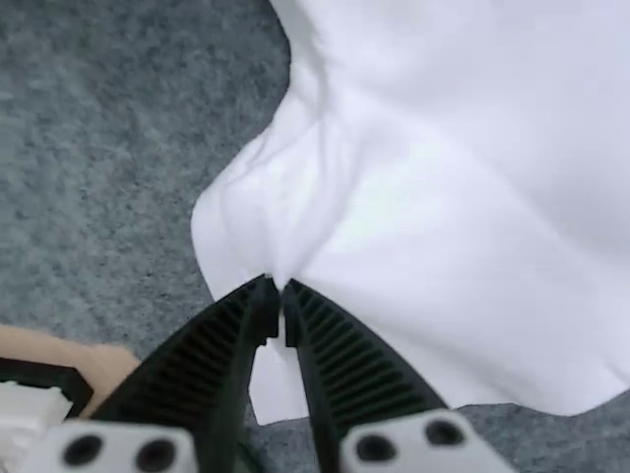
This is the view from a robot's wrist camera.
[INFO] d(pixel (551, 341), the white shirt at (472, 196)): 0.054 m.
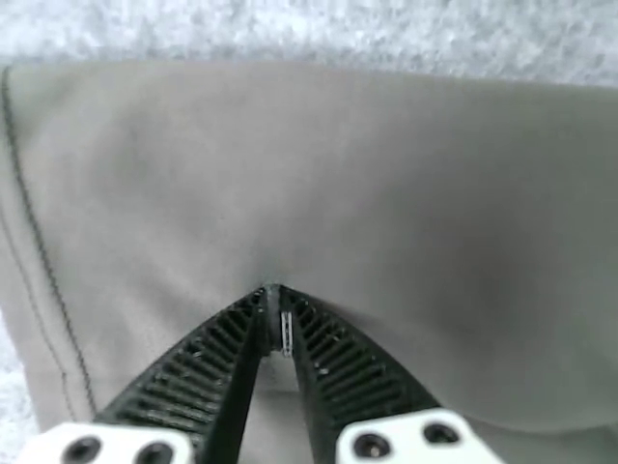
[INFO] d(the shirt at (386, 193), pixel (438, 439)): 0.069 m.
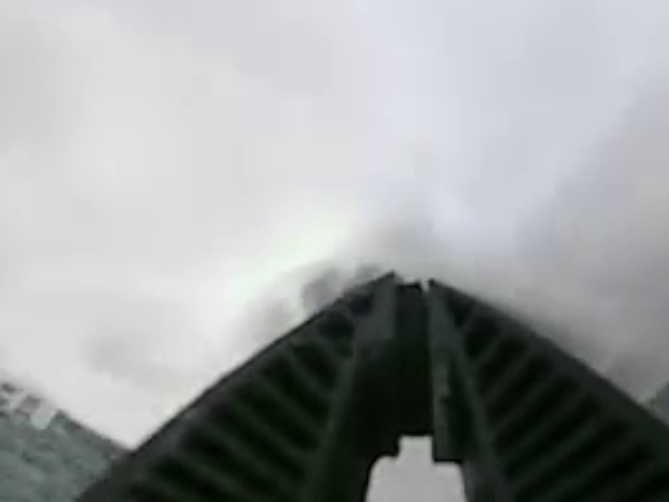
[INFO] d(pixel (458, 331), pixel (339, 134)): 0.029 m.
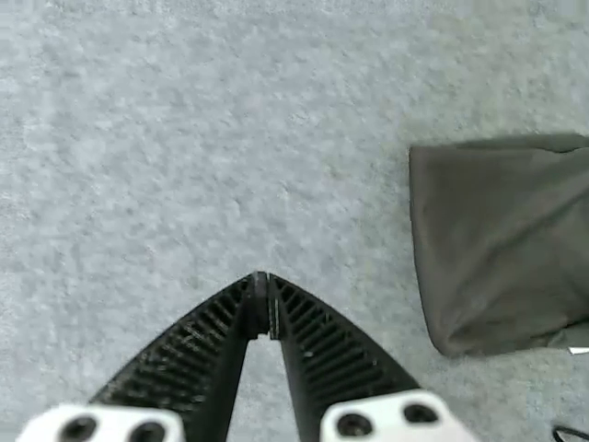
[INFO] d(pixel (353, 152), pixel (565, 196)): 0.162 m.
